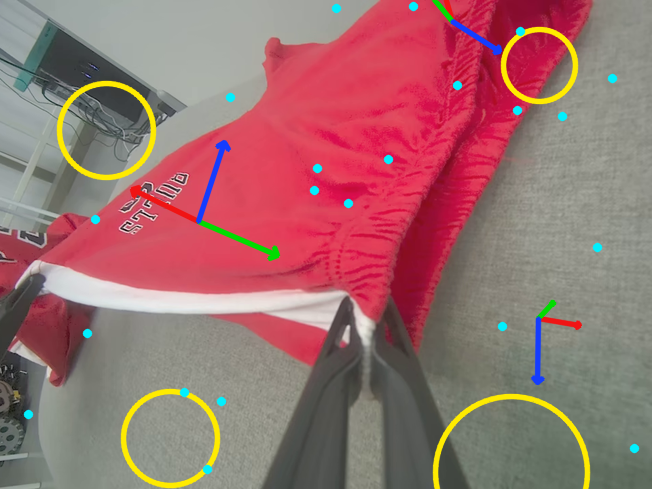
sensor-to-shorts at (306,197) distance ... 17.1cm.
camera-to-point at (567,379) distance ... 8.9cm.
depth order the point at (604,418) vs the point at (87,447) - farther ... The point at (87,447).
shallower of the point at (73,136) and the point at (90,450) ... The point at (90,450).
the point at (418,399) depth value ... 6.2cm.
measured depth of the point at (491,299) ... 11.3cm.
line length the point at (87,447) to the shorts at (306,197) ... 29.4cm.
